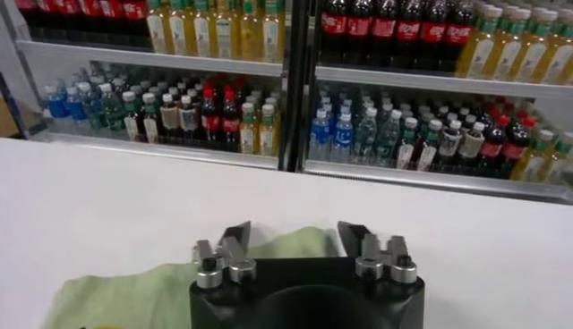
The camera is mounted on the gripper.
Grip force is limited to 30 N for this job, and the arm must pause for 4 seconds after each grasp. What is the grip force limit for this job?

30 N

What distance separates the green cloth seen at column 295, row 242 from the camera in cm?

That's 21.7 cm.

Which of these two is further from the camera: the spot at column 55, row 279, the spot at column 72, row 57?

The spot at column 72, row 57 is deeper.

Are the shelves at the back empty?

No, the shelves are filled with rows of bottles.

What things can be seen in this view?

There is a black gripper, a cloth on a white surface, part of something yellow at the bottom edge, and shelves of bottled drinks.

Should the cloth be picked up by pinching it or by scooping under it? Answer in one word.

Pinching

